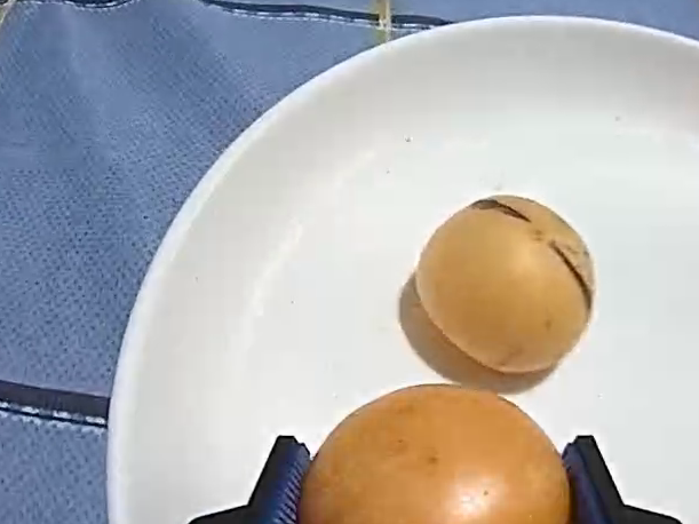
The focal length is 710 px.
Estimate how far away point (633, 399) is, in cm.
17.0
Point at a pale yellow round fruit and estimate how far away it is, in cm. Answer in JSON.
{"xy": [502, 275], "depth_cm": 14.7}
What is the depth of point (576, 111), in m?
0.21
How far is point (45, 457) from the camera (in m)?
0.15
